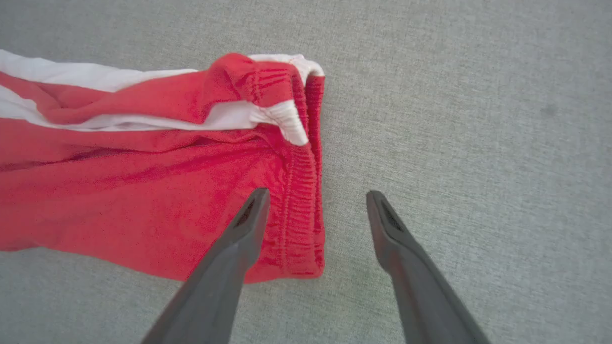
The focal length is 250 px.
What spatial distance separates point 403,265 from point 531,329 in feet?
0.404

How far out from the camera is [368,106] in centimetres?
15.6

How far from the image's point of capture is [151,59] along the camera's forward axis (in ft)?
0.601

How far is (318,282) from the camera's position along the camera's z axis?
0.141 meters

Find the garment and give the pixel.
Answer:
(139, 194)

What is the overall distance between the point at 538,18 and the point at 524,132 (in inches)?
3.57

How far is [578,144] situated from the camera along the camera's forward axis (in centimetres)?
14.2

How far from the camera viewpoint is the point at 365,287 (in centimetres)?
13.8

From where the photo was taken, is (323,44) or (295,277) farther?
(323,44)

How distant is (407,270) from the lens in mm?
71

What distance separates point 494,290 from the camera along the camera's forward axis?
13.1 centimetres

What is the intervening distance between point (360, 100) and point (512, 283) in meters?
0.136

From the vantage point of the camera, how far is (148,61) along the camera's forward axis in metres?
0.183

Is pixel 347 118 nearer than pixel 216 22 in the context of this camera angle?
Yes

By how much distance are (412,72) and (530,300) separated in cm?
14.9

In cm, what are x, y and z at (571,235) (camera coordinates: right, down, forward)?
(15.2, 3.6, 13.3)

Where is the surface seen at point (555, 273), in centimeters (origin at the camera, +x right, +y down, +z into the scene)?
(14.0, 5.7, 13.0)
